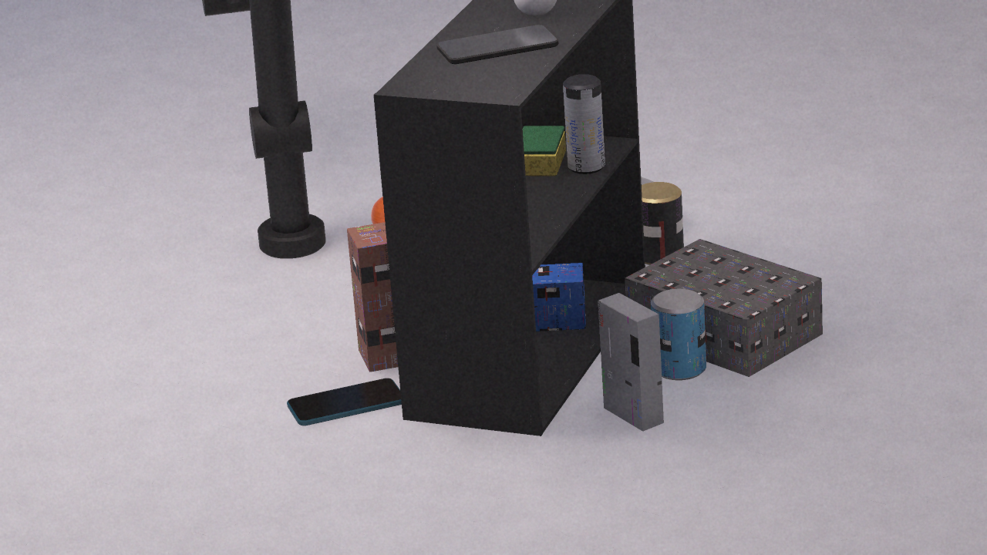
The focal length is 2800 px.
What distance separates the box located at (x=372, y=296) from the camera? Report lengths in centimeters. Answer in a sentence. It's about 395cm away.
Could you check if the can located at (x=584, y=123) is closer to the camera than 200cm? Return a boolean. False
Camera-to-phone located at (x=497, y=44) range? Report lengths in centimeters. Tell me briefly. 377cm or so.
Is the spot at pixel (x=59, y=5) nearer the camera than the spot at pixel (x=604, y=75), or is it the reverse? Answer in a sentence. The spot at pixel (x=604, y=75) is nearer.
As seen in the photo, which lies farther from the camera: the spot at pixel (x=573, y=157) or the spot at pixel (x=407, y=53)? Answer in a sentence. The spot at pixel (x=407, y=53) is deeper.
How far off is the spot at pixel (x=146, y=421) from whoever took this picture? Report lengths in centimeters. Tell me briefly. Maybe 391cm.
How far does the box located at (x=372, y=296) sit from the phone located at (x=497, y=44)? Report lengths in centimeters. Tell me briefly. 42cm or so.
